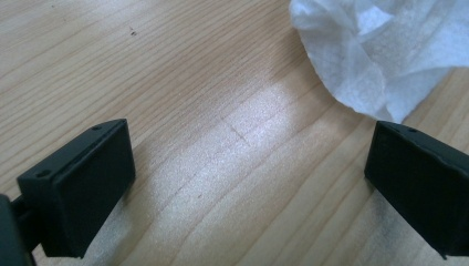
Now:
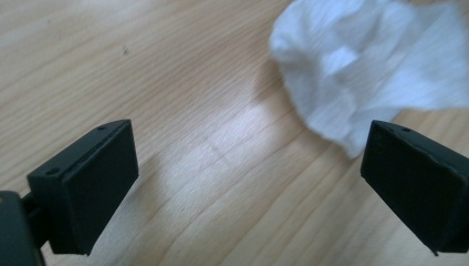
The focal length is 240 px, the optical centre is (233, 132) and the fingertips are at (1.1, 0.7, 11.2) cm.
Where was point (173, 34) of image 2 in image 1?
[183, 14]
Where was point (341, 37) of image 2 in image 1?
[371, 1]
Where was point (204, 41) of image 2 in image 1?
[215, 19]
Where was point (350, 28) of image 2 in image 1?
out of view
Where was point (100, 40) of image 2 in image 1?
[106, 23]
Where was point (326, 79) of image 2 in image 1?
[357, 44]
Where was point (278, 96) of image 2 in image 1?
[299, 73]
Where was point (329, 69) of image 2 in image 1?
[360, 31]
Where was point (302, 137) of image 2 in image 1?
[329, 115]
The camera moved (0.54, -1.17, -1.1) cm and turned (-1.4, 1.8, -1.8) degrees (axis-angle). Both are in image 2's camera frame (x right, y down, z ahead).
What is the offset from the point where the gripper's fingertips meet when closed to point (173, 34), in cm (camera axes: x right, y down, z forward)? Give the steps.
Match in image 1: (183, 14)
Lens distortion: small
With the camera's turn undone = (183, 14) rotated by (1.4, -1.8, 1.8) degrees = (178, 4)
Shift in y = 4 - 34 = -30 px
Pixels from centre = 4 - 132 = -128 px
Depth = (focal length * move down - pixels from centre * move ahead) / shift = (240 * (-1.17) - (-128) * (-1.1)) / (-30) = (-280.8 - 140.8) / (-30) = -421.6 / (-30) = 14.1 cm
Right of the camera = (x - centre x) * depth / focal length = (173 - 233) * 14.1 / 240 = -3.5 cm
Down from the camera = (y - centre y) * depth / focal length = (34 - 132) * 14.1 / 240 = -5.8 cm
From the fingertips = (right, down, depth) - fingertips = (-3.5, -5.8, 14.1) - (1.1, 0.7, 11.2) = (-4.6, -6.5, 2.9) cm
Is that point where the fingertips would close? no
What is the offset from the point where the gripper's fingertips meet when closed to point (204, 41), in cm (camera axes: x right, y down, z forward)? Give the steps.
Match in image 1: (215, 19)
Lens distortion: small
With the camera's turn undone = (215, 19) rotated by (1.4, -1.8, 1.8) degrees = (211, 11)
Shift in y = 11 - 41 = -30 px
Pixels from centre = 11 - 132 = -121 px
Depth = (focal length * move down - pixels from centre * move ahead) / shift = (240 * (-1.17) - (-121) * (-1.1)) / (-30) = (-280.8 - 133.1) / (-30) = -413.9 / (-30) = 13.8 cm
Right of the camera = (x - centre x) * depth / focal length = (204 - 233) * 13.8 / 240 = -1.7 cm
Down from the camera = (y - centre y) * depth / focal length = (41 - 132) * 13.8 / 240 = -5.2 cm
From the fingertips = (right, down, depth) - fingertips = (-1.7, -5.2, 13.8) - (1.1, 0.7, 11.2) = (-2.8, -5.9, 2.6) cm
Is that point where the fingertips would close? no
